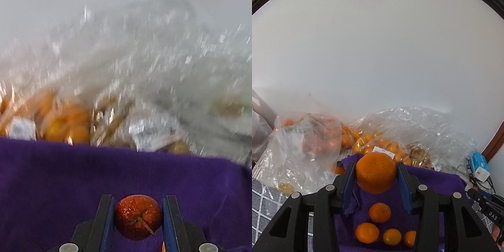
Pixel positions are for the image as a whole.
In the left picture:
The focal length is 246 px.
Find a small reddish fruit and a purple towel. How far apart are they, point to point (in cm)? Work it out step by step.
Small reddish fruit: at (138, 218), depth ≈ 10.5 cm
Purple towel: at (62, 184), depth ≈ 26.0 cm
Offset across the image ≈ 8.6 cm
Depth offset = 26.0 - 10.5 = 15.5 cm
Straight-line distance = √(offset across the image² + depth offset²) = √(8.6² + 15.5²) = 17.7 cm
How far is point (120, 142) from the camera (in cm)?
26.3
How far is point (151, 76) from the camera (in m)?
0.29
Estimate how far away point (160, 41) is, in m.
0.28
